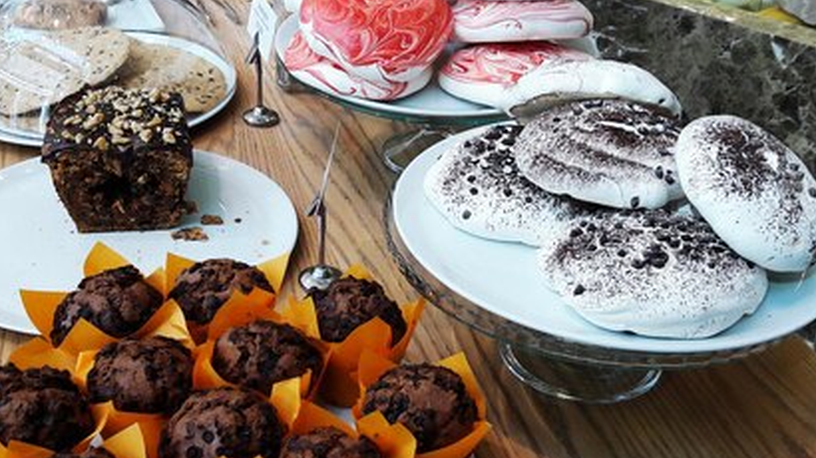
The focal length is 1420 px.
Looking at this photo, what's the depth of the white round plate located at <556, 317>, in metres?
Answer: Approximately 0.919 metres
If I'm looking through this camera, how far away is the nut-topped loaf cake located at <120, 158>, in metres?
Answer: Approximately 1.166 metres
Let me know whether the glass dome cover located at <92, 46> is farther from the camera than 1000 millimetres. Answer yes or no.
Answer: Yes
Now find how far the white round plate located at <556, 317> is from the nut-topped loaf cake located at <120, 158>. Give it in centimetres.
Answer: Approximately 42.8 centimetres
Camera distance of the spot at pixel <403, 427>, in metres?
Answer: Approximately 0.879 metres
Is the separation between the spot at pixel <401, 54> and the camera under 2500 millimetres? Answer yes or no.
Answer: Yes
